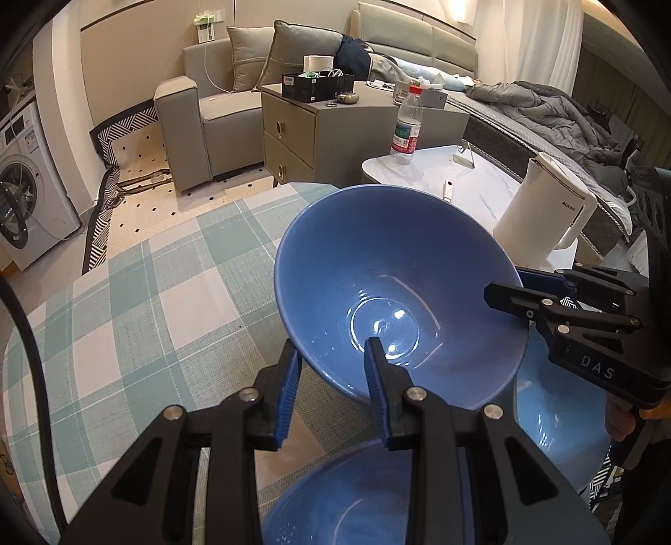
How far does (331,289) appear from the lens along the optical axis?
7.33 inches

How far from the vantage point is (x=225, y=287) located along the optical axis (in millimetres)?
254

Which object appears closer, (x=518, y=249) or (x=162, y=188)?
(x=518, y=249)

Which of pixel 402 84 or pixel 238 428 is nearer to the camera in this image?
pixel 238 428

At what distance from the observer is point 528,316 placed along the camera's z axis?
0.12m

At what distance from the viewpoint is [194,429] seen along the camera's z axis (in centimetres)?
6.1

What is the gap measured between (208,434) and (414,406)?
65mm

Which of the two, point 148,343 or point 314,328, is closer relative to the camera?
point 314,328

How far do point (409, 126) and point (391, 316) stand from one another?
0.56 meters

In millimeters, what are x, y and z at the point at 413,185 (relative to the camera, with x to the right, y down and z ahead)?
(192, -222, 567)

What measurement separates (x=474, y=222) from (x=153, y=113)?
1872 mm

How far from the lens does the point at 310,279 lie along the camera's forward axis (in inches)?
6.44

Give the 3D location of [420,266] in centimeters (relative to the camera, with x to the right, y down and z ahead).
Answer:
(7.4, -1.0, 20.9)

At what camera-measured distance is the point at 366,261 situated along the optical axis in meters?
0.21

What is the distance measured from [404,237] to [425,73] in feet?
6.18

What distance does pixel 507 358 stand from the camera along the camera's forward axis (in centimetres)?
12.2

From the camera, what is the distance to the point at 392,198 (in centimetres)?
19.1

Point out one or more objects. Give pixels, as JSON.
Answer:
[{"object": "black cable", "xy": [32, 356]}]
